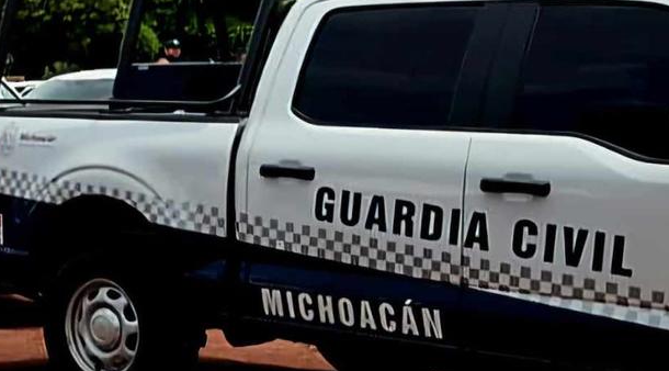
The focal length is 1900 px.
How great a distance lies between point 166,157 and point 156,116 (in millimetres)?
238

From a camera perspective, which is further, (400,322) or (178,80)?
(178,80)

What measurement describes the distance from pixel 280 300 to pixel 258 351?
3.02 metres

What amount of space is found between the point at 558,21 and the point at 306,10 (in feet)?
4.52

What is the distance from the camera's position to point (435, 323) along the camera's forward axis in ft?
23.8

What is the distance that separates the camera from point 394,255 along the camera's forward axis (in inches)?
290

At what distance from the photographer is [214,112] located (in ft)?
27.1

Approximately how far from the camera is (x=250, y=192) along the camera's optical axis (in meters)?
7.96

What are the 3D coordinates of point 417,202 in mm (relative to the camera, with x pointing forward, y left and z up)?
(7265, -315, -64)

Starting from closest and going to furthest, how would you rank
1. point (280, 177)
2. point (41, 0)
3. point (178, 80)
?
point (280, 177)
point (178, 80)
point (41, 0)

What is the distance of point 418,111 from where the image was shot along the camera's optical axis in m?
7.44

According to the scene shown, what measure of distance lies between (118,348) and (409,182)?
2097mm

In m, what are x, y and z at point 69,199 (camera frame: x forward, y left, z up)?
(8.86, 1.24, -0.06)

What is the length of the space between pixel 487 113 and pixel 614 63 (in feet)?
1.87

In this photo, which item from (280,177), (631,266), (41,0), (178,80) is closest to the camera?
(631,266)

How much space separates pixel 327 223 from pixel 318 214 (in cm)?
6

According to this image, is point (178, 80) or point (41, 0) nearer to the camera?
point (178, 80)

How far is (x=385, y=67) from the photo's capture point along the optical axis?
769 centimetres

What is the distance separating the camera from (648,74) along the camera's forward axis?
265 inches

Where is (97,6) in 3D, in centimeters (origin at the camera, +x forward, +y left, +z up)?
(4871, 611, 462)

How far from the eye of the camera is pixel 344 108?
25.5 ft

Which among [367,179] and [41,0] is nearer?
[367,179]

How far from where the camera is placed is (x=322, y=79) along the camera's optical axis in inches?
311
